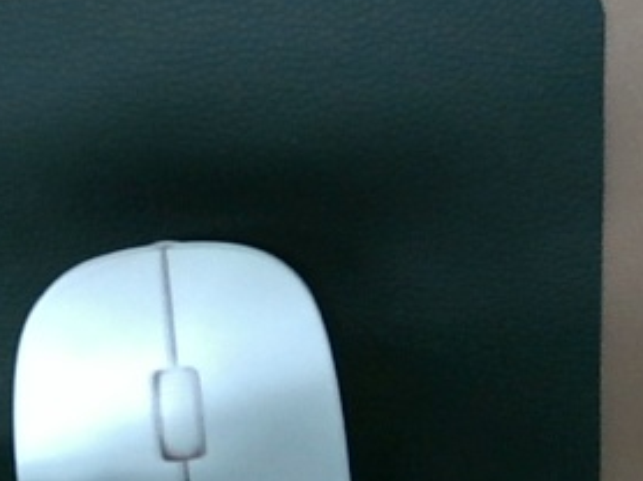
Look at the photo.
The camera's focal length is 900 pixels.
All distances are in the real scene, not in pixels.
The vector from point <422, 58> to point <35, 391> has a length of 3.5 inches.
The vector from point <290, 260> to point <144, 183> has a length of 1.2 inches.
The vector from point <336, 100> to point <200, 35> has a length of 1.1 inches.
